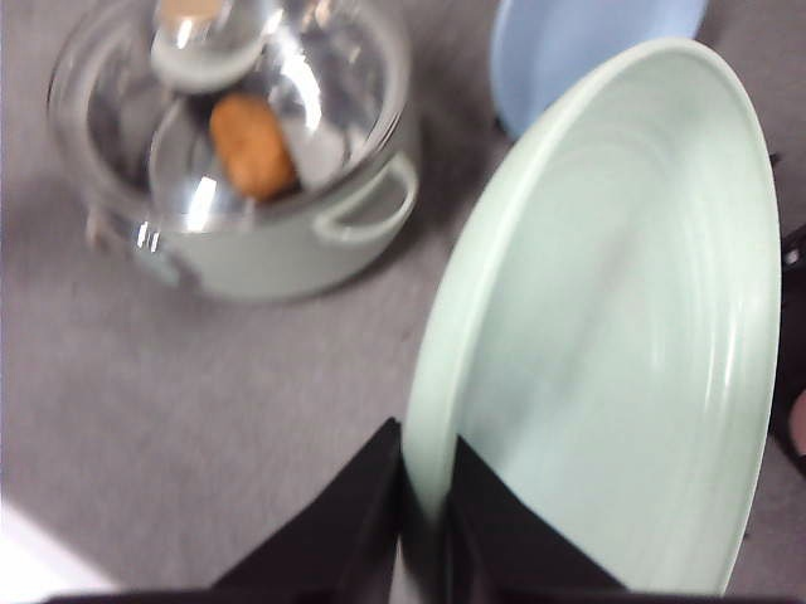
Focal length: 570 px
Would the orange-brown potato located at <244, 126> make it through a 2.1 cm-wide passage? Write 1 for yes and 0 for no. 0
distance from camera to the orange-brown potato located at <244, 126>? It's 41 cm away.
